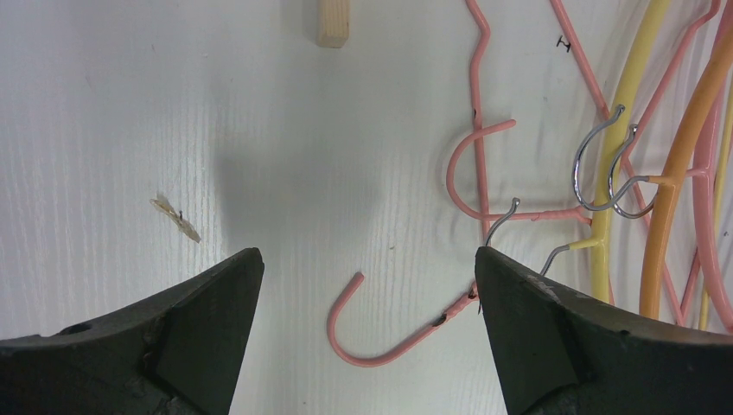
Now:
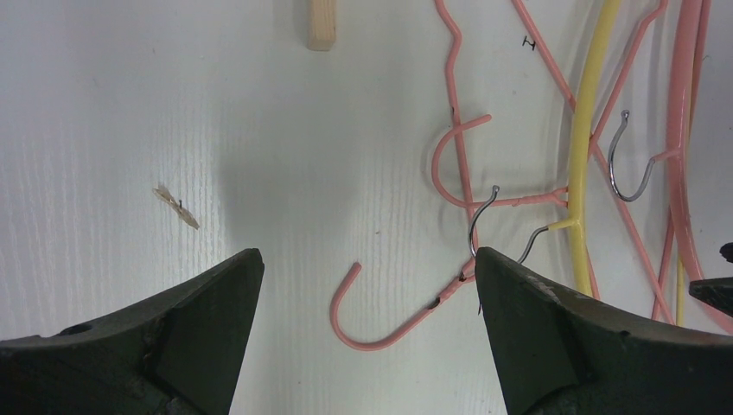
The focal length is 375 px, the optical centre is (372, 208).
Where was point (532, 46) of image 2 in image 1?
[567, 47]
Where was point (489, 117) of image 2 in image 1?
[513, 122]
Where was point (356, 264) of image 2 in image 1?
[358, 275]
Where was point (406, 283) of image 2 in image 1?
[413, 298]
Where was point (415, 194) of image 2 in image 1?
[428, 204]
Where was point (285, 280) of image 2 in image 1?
[284, 290]
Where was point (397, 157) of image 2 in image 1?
[410, 164]
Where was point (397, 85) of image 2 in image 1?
[415, 84]
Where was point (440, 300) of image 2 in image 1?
[446, 317]
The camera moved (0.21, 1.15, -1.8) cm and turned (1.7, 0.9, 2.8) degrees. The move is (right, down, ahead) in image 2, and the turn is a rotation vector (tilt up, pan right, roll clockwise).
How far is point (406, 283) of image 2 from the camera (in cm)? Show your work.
In image 1: (413, 298)
Lens distortion: small
Without the rotation = (413, 298) rotated by (-1.7, -0.9, -2.8) degrees = (412, 308)
Shift in y = 308 - 283 = 25 px
Pixels from centre = 308 - 208 = 100 px
Depth = (focal length * move down - pixels from centre * move ahead) / shift = (375 * 1.15 - 100 * (-1.8)) / 25 = (431.25 - (-180)) / 25 = 611.25 / 25 = 24.4 cm
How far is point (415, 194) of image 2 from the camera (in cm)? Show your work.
In image 1: (428, 204)
Lens distortion: small
Without the rotation = (428, 204) rotated by (-1.7, -0.9, -2.8) degrees = (422, 213)
Shift in y = 213 - 194 = 19 px
Pixels from centre = 213 - 208 = 5 px
Depth = (focal length * move down - pixels from centre * move ahead) / shift = (375 * 1.15 - 5 * (-1.8)) / 19 = (431.25 - (-9)) / 19 = 440.25 / 19 = 23.2 cm
